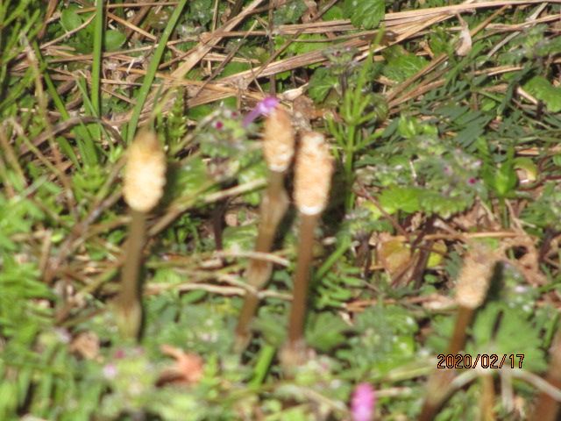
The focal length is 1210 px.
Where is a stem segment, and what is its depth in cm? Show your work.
Location: (262, 245)
Edges: (239, 348), (283, 171)
Apparent size = sqrt((283 - 239)^2 + (348 - 171)^2) = 182 px
Physical size: about 8.4 cm
Distance from the camera = focal length * physical size / apparent size = 1210 * 8.4 / 182 = 55.8 cm
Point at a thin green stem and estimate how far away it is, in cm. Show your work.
Location: (262, 365)
Edges: (253, 387), (270, 345)
Apparent size = sqrt((270 - 253)^2 + (387 - 345)^2) = 45 px
Physical size: about 2.1 cm
Distance from the camera = focal length * physical size / apparent size = 1210 * 2.1 / 45 = 56.5 cm
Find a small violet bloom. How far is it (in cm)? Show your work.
Location: (260, 110)
Edges: (242, 124), (276, 98)
Apparent size = sqrt((276 - 242)^2 + (124 - 98)^2) = 43 px
Physical size: about 2.4 cm
Distance from the camera = focal length * physical size / apparent size = 1210 * 2.4 / 43 = 67.5 cm
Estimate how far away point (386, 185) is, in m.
0.723
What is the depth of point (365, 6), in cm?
84.5
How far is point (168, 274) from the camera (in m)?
0.603
